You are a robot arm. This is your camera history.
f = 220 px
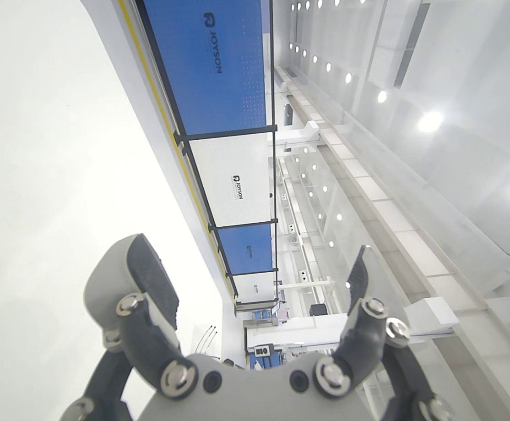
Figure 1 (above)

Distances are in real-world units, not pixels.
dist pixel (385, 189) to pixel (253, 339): 13.3ft.
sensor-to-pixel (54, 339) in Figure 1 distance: 0.6ft.
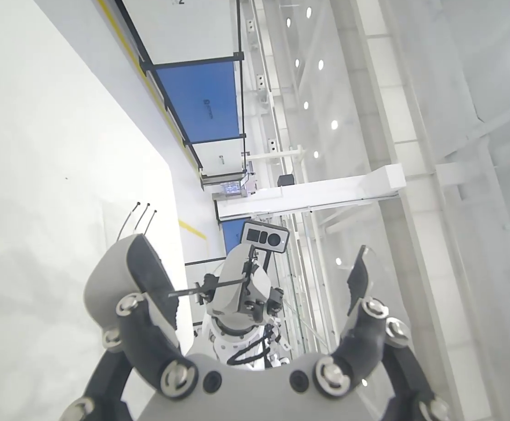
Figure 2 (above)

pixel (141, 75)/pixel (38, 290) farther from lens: Pixel (141, 75).
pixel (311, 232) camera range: 19.0ft.
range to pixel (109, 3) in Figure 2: 4.9ft.
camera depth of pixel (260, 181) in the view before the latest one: 7.4ft.
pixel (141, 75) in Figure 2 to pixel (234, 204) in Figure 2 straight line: 8.1ft.
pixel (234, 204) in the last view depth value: 13.3ft.
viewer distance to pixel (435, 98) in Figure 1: 10.9ft.
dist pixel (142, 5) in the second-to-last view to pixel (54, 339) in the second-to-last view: 7.4ft.
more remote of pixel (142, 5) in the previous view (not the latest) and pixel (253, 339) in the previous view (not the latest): Pixel (253, 339) in the previous view (not the latest).
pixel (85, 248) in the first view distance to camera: 0.8ft.
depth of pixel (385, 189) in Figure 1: 14.1ft.
